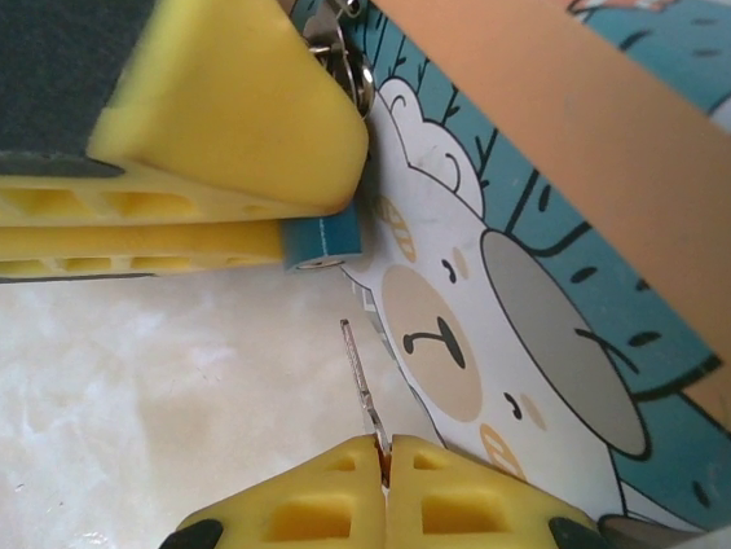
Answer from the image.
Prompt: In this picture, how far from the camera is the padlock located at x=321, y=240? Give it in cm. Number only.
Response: 8.4

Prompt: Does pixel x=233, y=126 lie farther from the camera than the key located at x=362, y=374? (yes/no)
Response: no

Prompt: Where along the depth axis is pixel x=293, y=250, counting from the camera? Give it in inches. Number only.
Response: 3.5

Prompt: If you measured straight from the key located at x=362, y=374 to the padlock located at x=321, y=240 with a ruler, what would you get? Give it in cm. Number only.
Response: 7.8

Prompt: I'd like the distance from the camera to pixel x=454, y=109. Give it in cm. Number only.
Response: 6.6

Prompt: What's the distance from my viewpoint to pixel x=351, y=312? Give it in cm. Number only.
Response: 16.3

